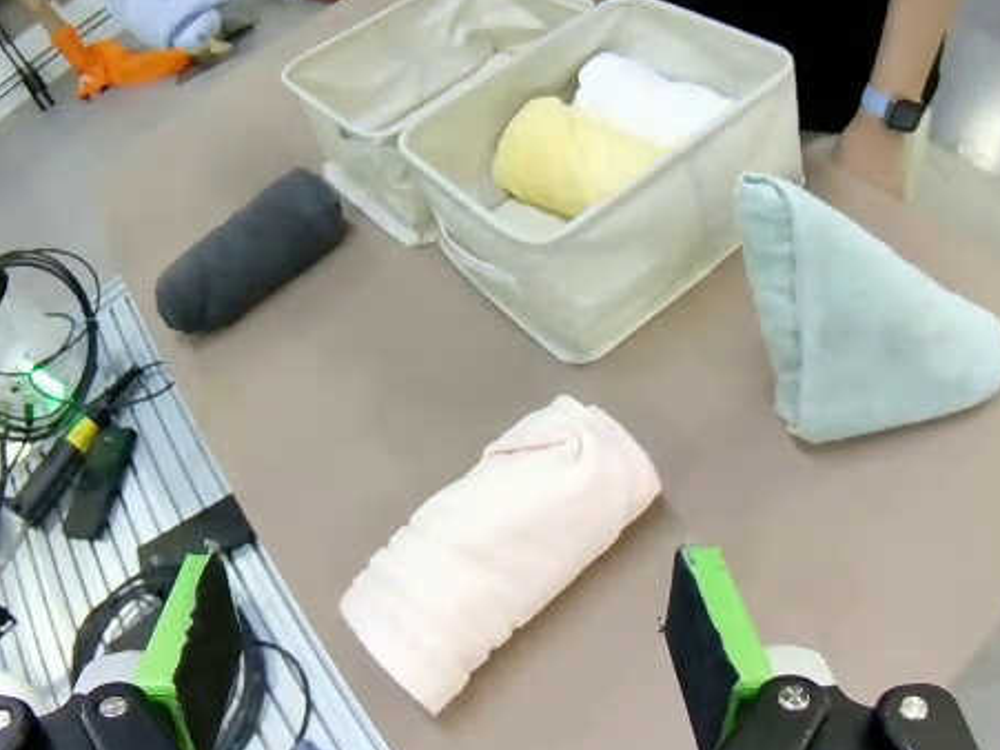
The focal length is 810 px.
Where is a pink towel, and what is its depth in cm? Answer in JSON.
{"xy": [500, 546], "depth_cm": 47.2}
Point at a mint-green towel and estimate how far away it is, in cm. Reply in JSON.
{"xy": [861, 316], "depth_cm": 44.6}
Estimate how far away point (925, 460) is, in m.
0.488
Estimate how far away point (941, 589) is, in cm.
43.3
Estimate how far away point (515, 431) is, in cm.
52.9
